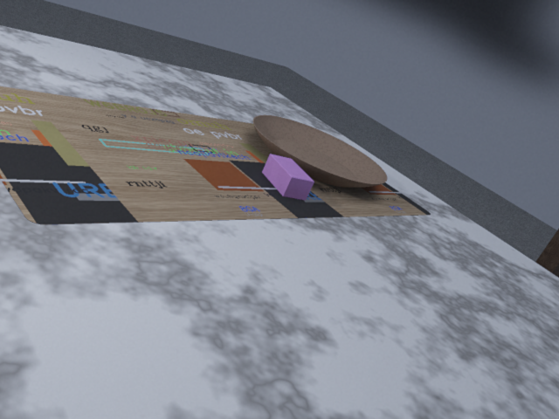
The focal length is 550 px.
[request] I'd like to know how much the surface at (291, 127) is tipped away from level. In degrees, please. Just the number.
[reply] 37
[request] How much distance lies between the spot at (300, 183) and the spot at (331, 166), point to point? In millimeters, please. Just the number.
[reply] 206
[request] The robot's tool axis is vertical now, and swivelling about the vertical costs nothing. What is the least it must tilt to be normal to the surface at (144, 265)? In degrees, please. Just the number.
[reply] 0
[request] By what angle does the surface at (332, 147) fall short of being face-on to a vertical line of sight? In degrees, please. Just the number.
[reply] 34
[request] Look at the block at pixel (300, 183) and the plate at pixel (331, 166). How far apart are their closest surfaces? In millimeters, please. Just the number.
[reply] 13
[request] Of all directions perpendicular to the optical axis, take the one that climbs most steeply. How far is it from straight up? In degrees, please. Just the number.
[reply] 21
